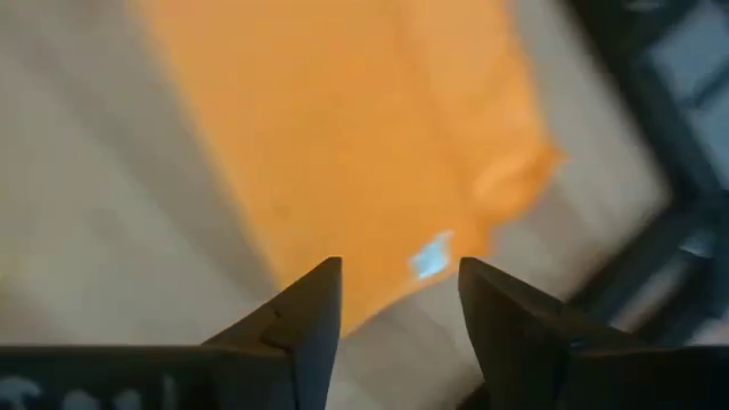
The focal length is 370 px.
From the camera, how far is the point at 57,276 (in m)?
0.17

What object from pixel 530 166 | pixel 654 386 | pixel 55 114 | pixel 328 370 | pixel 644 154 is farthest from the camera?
pixel 644 154

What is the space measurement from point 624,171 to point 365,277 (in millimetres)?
183

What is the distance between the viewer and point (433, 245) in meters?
0.21

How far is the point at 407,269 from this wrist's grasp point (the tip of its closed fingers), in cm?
9.9

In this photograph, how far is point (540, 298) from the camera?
0.252ft

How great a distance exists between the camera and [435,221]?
0.682 ft

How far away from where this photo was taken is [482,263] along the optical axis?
10.0cm

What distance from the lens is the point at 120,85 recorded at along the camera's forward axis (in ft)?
0.56

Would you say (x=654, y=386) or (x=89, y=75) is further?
(x=89, y=75)

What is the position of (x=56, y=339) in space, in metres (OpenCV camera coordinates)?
(-0.146, 0.062, 0.173)

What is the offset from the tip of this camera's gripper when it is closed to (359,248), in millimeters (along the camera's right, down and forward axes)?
(-14, 4, 89)

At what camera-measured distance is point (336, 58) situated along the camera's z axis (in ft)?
0.60

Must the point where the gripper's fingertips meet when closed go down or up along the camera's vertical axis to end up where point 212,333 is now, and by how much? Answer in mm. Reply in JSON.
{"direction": "down", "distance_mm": 46}

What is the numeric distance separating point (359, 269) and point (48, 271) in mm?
146

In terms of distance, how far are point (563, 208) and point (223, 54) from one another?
8.35 inches

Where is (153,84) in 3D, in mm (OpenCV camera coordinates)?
(-100, -58, 173)

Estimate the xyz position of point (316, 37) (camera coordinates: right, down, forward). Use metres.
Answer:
(-0.024, -0.083, 0.180)

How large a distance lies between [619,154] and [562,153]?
0.04m

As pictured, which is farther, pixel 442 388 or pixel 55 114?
pixel 442 388

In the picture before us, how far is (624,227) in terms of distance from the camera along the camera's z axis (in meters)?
0.24

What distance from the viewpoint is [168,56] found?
0.565 ft

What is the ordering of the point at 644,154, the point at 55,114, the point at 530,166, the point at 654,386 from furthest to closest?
1. the point at 644,154
2. the point at 530,166
3. the point at 55,114
4. the point at 654,386

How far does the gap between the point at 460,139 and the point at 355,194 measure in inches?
2.57

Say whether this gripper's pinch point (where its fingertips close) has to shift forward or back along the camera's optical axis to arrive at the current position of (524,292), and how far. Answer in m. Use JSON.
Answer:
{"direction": "back", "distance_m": 0.029}

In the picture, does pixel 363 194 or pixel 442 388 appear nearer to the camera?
pixel 363 194

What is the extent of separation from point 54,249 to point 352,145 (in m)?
0.15
